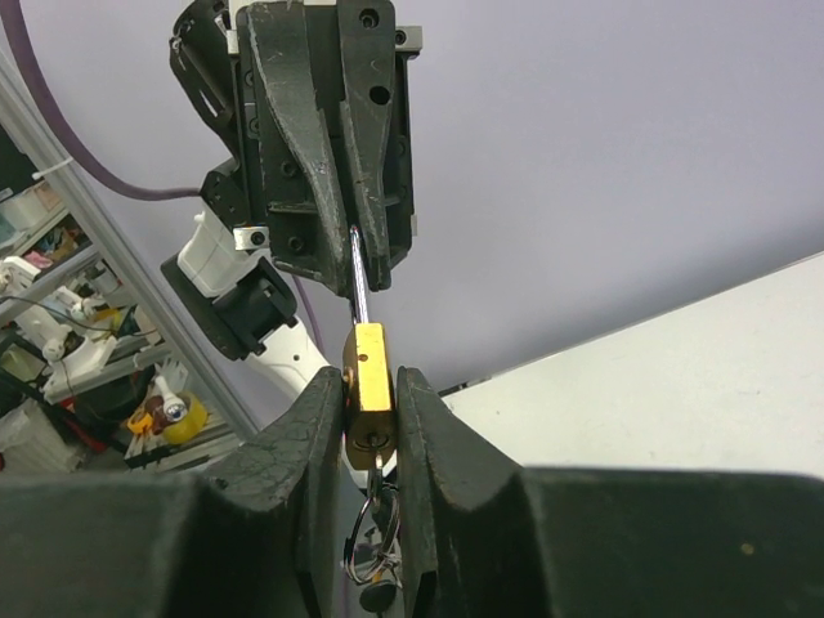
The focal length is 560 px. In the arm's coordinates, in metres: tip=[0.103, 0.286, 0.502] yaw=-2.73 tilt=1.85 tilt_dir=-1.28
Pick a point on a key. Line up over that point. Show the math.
Key: at (370, 446)
Going straight down, the gripper lands at: (369, 376)
Error right in the image ≈ -0.002 m
Error up in the image ≈ -0.021 m
Image right, in the arm's axes = (cos(yaw), sin(yaw)) = (cos(-2.73), sin(-2.73)) = (-0.916, -0.400)
Image up, in the arm's axes = (-sin(yaw), cos(yaw)) = (0.400, -0.916)
Move = error right * image right + error up * image up = -0.002 * (-0.916, -0.400) + (-0.021) * (0.400, -0.916) = (-0.007, 0.020) m
New position = tip + move = (0.103, 0.286) + (-0.007, 0.020) = (0.096, 0.306) m
Distance to move = sqrt((-0.007)^2 + 0.020^2) = 0.021 m
Lined up to begin with (within 0.02 m)? 0.021 >= 0.02, so no
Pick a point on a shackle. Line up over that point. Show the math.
Shackle: at (354, 276)
Going straight down, the gripper lands at: (369, 376)
Error right in the image ≈ 0.001 m
Error up in the image ≈ 0.029 m
Image right, in the arm's axes = (cos(yaw), sin(yaw)) = (cos(-2.73), sin(-2.73)) = (-0.916, -0.400)
Image up, in the arm's axes = (-sin(yaw), cos(yaw)) = (0.400, -0.916)
Move = error right * image right + error up * image up = 0.001 * (-0.916, -0.400) + 0.029 * (0.400, -0.916) = (0.011, -0.027) m
New position = tip + move = (0.103, 0.286) + (0.011, -0.027) = (0.114, 0.259) m
Distance to move = sqrt(0.011^2 + (-0.027)^2) = 0.029 m
Lined up to begin with (within 0.02 m)? 0.029 >= 0.02, so no
